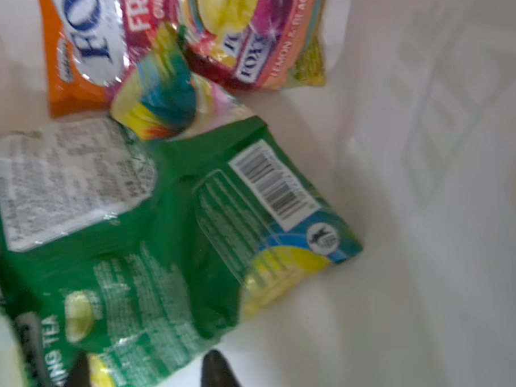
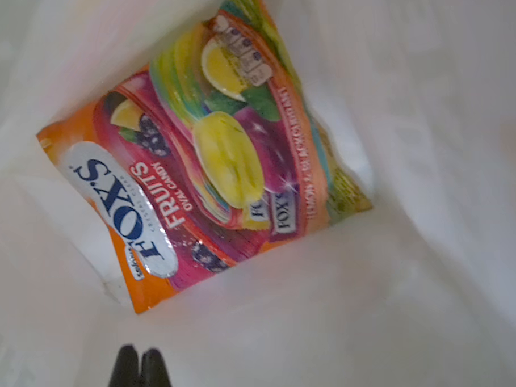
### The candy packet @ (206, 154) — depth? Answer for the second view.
The z-distance from the camera to the candy packet @ (206, 154) is 0.202 metres.

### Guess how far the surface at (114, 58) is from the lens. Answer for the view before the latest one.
The camera sees the surface at (114, 58) at a depth of 0.194 metres.

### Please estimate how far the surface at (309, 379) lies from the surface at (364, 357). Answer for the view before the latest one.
The surface at (309, 379) and the surface at (364, 357) sit about 0.028 metres from each other.

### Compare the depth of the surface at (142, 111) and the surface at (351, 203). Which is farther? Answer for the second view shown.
Of the surface at (142, 111) and the surface at (351, 203), the one sitting further away is the surface at (351, 203).

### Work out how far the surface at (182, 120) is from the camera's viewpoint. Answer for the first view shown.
Looking through the camera, the surface at (182, 120) is about 0.201 metres away.

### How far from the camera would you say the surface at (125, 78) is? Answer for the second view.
Judging by eye, the surface at (125, 78) is 0.190 metres from the camera.

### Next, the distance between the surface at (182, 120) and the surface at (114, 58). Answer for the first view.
Between the surface at (182, 120) and the surface at (114, 58), the distance is 0.051 metres.

